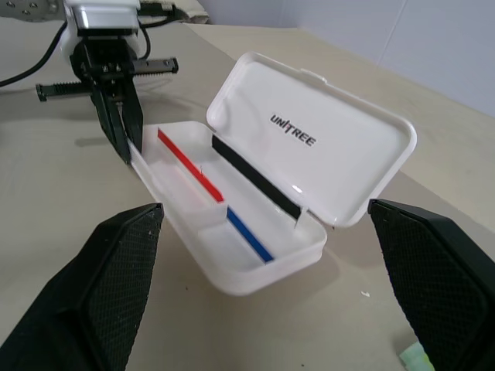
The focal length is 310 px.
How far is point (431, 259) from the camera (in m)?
0.069
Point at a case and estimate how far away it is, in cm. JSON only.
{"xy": [296, 154], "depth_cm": 25.8}
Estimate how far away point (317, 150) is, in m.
0.245
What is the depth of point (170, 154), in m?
0.297
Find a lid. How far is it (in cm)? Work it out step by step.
Pixel: (329, 147)
Edges: (275, 185), (336, 88)
Size in the image = √((336 − 275)² + (185 − 88)²) = 115 px
Real size ≈ 9.1 cm
Distance from the camera = focal length × real size / size in the image = 310 × 9.1 / 115 = 24.5 cm
